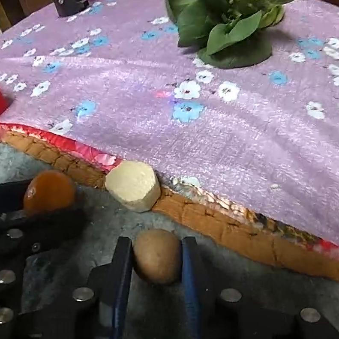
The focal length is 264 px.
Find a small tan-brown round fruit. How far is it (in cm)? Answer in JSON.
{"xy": [157, 255], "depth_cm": 10.9}
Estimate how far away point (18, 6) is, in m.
1.594
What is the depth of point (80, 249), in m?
0.144
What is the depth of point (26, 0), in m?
1.231
